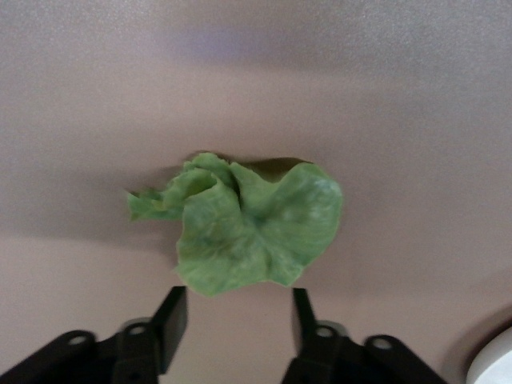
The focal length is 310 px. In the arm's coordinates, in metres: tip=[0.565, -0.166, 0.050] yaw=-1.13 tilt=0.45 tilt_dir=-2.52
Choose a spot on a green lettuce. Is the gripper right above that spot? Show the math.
Green lettuce: pixel (247, 224)
Spot straight below the gripper: (237, 267)
Gap right in the image ≈ 0.007 m
Gap up in the image ≈ 0.027 m
Image right, in the arm's axes = (cos(yaw), sin(yaw)) = (cos(-1.13), sin(-1.13)) = (0.427, -0.904)
Image up, in the arm's axes = (-sin(yaw), cos(yaw)) = (0.904, 0.427)
Move = gap right × image right + gap up × image up = 0.007 × (0.427, -0.904) + 0.027 × (0.904, 0.427) = (0.027, 0.005) m
New position = tip + move = (0.565, -0.166) + (0.027, 0.005) = (0.592, -0.161) m
Distance to move = √(0.027² + 0.005²) = 0.027 m
Lined up (within 0.02 m)? 0.027 ≥ 0.02, so no
